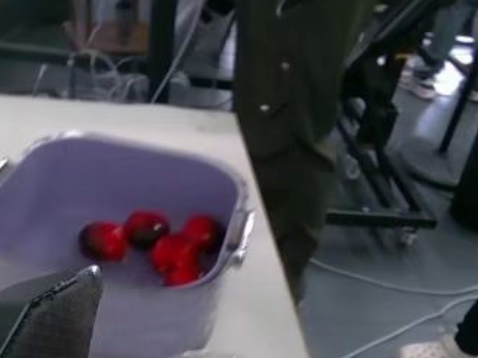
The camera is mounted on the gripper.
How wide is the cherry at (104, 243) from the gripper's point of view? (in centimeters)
3.2 cm

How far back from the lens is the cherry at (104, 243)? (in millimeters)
389 mm

